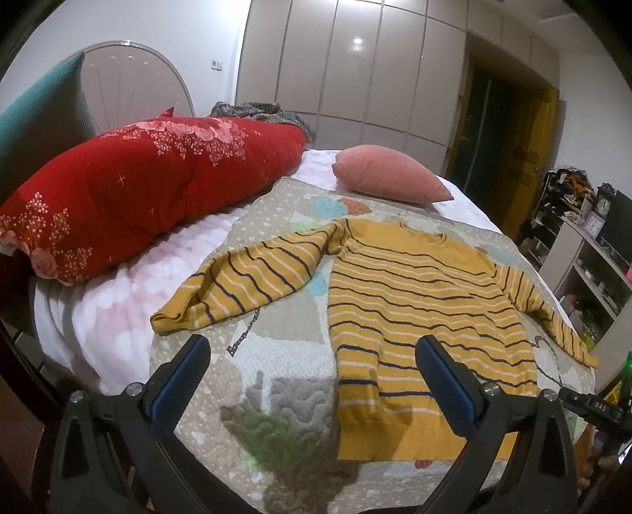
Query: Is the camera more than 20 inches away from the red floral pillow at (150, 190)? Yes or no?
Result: no
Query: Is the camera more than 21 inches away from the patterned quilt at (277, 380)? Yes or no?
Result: no
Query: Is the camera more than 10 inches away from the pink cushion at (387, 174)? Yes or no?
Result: yes
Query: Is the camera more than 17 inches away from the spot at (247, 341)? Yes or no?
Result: no
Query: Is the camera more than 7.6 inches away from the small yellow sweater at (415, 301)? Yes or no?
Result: yes
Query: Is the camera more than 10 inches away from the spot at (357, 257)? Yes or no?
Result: yes
